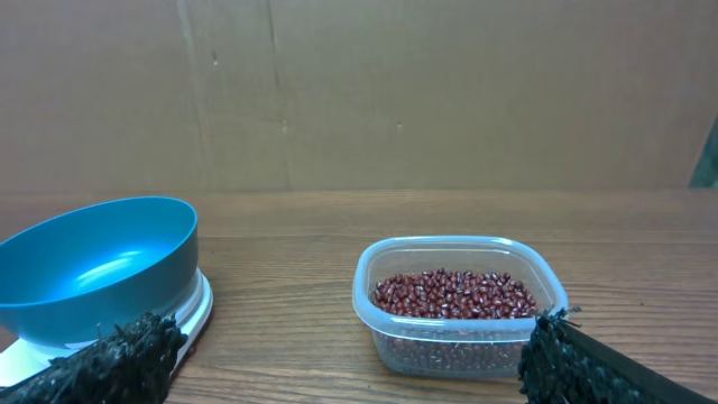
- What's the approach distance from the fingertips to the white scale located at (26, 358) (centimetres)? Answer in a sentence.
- The axial distance from the jaws to the white scale located at (26, 358) is 14.6 cm.
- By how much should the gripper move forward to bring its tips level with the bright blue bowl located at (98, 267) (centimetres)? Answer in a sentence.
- The remaining forward travel before the fingers are even with the bright blue bowl located at (98, 267) is 23.5 cm.
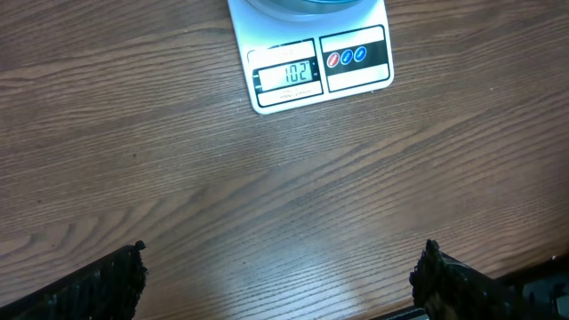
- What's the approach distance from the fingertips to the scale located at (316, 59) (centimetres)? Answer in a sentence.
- The axial distance from the jaws to the scale located at (316, 59) is 23.6 cm.
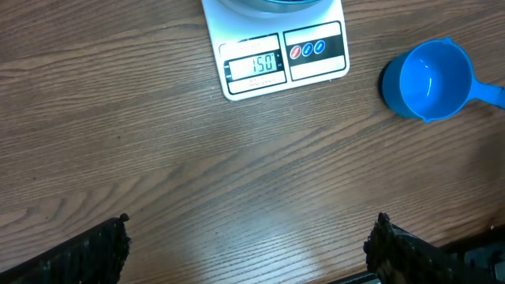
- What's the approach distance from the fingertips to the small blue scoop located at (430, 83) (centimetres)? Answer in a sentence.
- The axial distance from the jaws to the small blue scoop located at (430, 83) is 25.6 cm.
